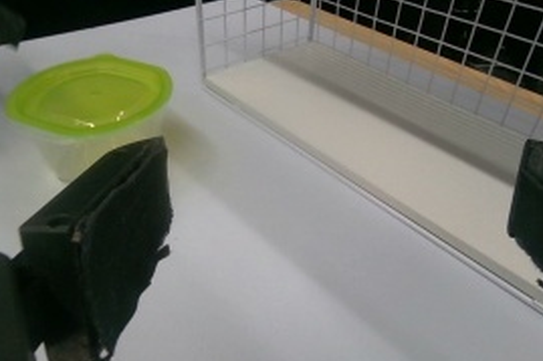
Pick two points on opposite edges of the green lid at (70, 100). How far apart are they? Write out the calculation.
True size ≈ 10.4 cm
Edge pixels: (9, 115), (168, 78)
Size in the image = sqrt((168 - 9)^2 + (115 - 78)^2) = 163 px
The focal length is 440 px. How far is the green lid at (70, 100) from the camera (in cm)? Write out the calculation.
Distance from the camera = focal length * true size / size in the image = 440 * 10.4 / 163 = 28.1 cm
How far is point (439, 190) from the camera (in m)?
0.314
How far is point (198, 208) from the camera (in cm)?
30.5
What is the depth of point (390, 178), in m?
0.322
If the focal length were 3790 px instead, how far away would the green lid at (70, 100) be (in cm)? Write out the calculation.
Distance from the camera = focal length * true size / size in the image = 3790 * 10.4 / 163 = 241.8 cm
